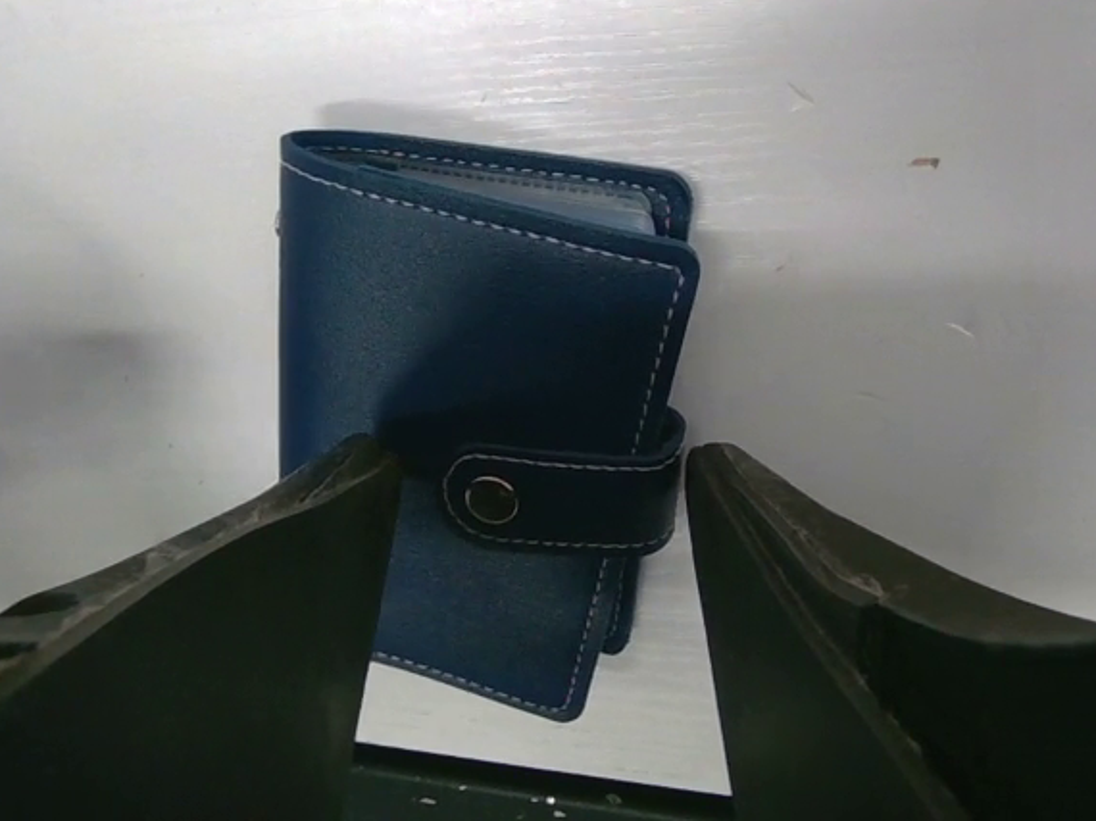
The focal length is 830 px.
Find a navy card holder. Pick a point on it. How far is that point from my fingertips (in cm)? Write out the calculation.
Where the fingertips would meet: at (539, 458), depth ≈ 14.9 cm
Navy card holder: at (473, 302), depth ≈ 13.9 cm
Ahead = object depth − fingertip depth = 13.9 − 14.9 = -1.0 cm
Right of the fingertips ≈ -1.1 cm
Down from the fingertips ≈ -2.7 cm
Distance = √(ahead² + right² + down²) = √((-1.0)² + (-1.1)² + (-2.7)²) = 3.1 cm
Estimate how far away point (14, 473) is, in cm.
22.0
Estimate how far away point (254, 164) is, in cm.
16.4
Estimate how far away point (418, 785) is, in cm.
22.4
